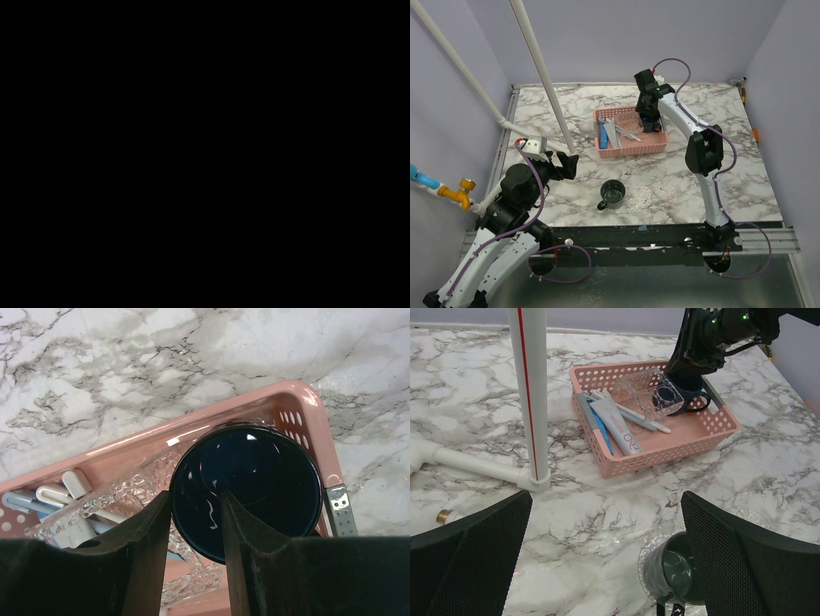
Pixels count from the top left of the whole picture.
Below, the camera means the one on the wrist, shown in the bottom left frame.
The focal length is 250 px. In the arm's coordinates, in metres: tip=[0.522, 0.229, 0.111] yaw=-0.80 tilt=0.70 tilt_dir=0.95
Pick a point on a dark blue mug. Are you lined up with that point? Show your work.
Dark blue mug: pixel (256, 481)
Spot straight below the gripper: (202, 487)
Gap right in the picture: about 0.035 m
Gap up in the picture: about 0.002 m
Picture right, in the arm's axes = (cos(yaw), sin(yaw)) = (cos(-0.80), sin(-0.80)) = (0.697, -0.717)
Picture up, in the arm's axes = (-sin(yaw), cos(yaw)) = (0.717, 0.697)
Move = gap right * picture right + gap up * picture up = 0.035 * (0.697, -0.717) + 0.002 * (0.717, 0.697) = (0.026, -0.024) m
New position = tip + move = (0.522, 0.229) + (0.026, -0.024) = (0.548, 0.205) m
Length of the move = sqrt(0.026^2 + (-0.024)^2) = 0.035 m
Lined up (within 0.02 m)? 0.035 >= 0.02, so no
